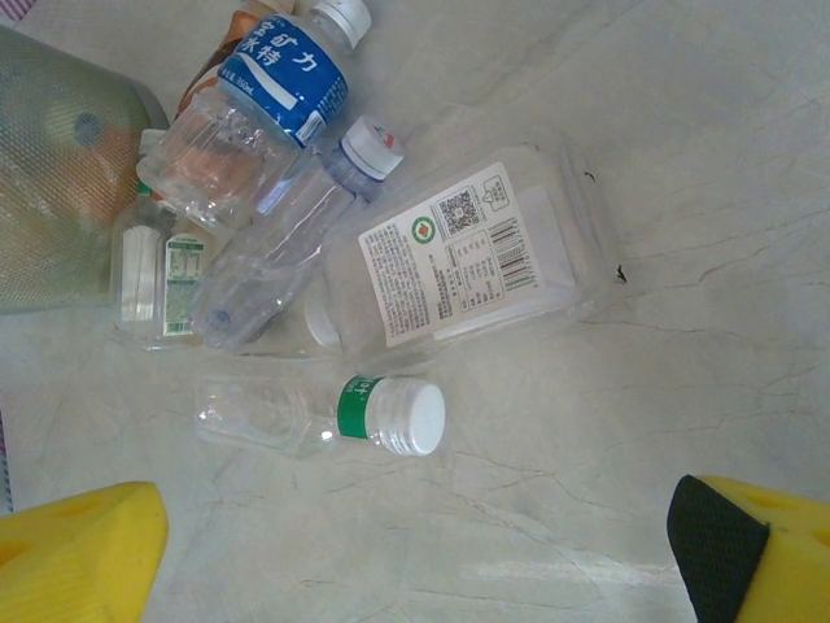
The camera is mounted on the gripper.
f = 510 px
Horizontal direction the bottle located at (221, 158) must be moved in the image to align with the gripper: right.
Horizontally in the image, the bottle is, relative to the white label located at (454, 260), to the left.
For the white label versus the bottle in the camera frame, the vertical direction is down.
